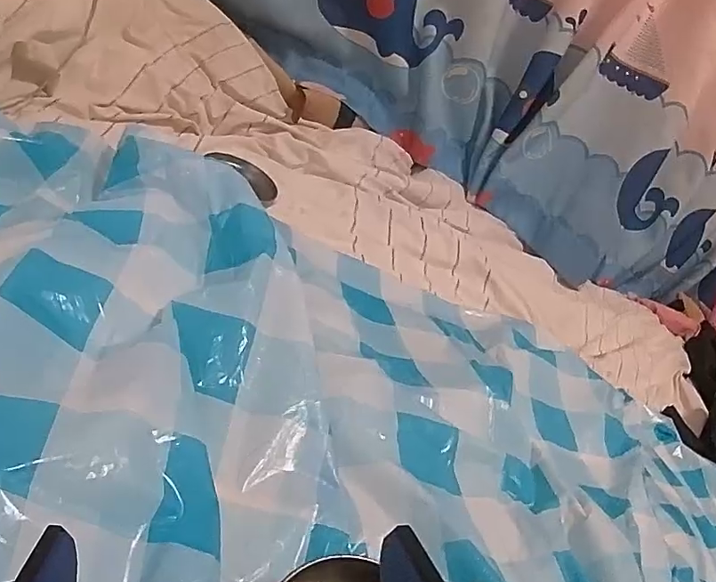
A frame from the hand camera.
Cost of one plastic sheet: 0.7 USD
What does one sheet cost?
0.7 USD
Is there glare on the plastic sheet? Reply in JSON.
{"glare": true}
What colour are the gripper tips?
The gripper tips are dark blue.
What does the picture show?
A gripper's view of a shiny checked plastic sheet beside rumpled cream fabric with dark lines, with a sea-themed curtain behind.
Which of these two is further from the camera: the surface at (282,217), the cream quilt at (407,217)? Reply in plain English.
The cream quilt at (407,217) is farther.
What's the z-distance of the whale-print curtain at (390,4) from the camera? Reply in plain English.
It's roughly 951 millimetres from the lens.
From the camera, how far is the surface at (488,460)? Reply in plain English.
Around 416 millimetres.
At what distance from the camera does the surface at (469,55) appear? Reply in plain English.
Somewhere near 1003 millimetres.
